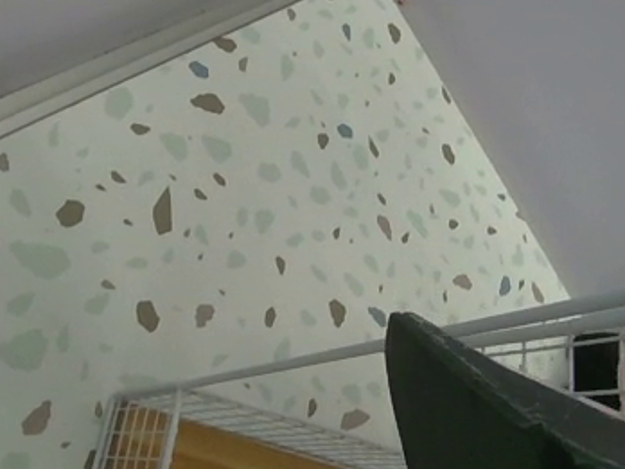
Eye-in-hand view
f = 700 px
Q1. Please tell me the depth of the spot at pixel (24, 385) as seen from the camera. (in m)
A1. 0.358 meters

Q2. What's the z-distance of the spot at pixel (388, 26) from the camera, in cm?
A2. 63.0 centimeters

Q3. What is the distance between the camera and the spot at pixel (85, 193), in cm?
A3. 40.8 centimeters

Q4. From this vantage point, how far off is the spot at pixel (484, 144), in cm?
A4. 67.1 centimeters

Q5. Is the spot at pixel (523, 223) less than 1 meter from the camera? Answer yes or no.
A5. yes

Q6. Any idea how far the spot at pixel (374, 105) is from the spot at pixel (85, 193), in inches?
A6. 10.7 inches

